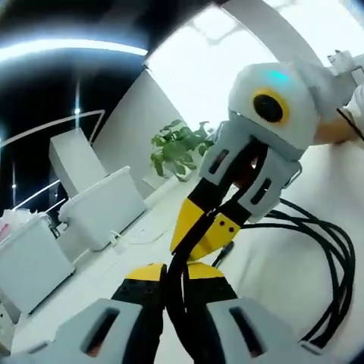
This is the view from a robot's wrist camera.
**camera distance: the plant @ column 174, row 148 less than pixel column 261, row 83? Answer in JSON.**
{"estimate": false}

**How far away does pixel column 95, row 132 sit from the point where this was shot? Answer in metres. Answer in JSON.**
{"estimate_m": 3.614}

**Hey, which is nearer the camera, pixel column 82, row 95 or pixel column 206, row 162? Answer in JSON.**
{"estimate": "pixel column 206, row 162"}

